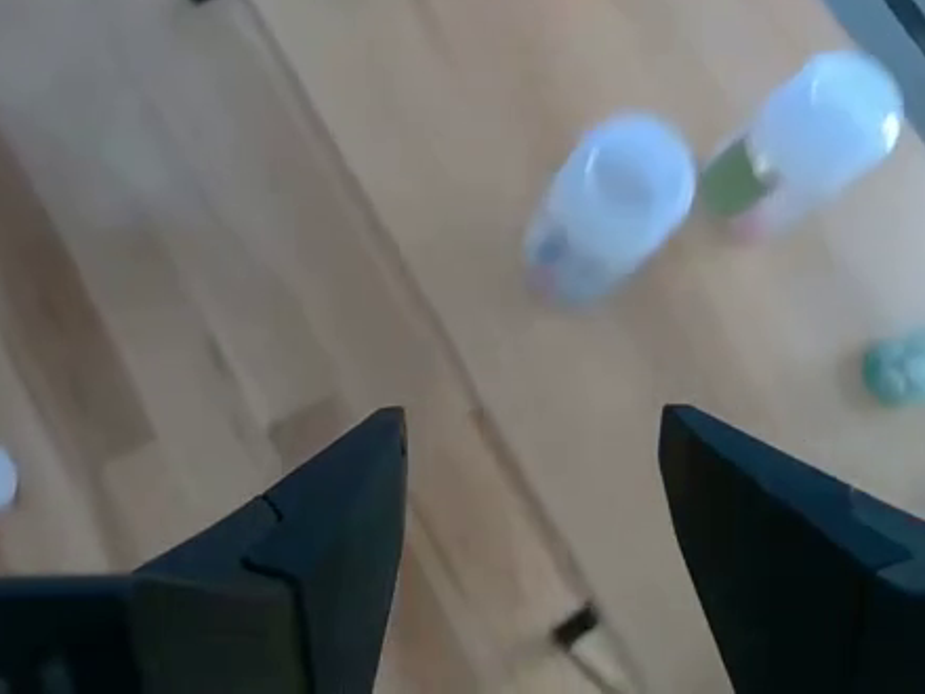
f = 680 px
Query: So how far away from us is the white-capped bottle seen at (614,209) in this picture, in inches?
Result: 6 inches.
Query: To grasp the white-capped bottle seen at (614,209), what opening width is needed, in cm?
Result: 3 centimetres.
